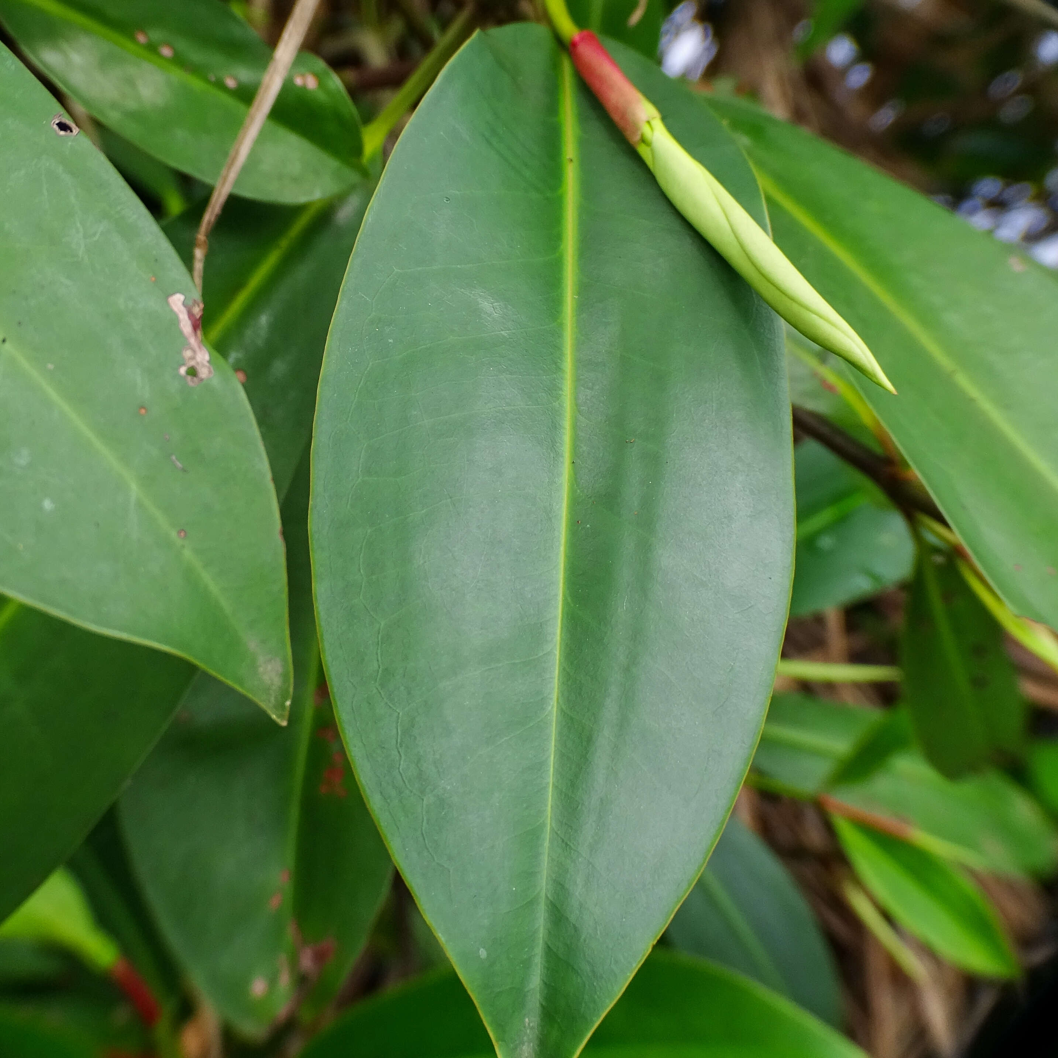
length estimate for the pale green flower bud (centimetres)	4.7
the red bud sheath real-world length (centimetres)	1.8
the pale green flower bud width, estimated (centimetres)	0.6
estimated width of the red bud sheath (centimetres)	0.5
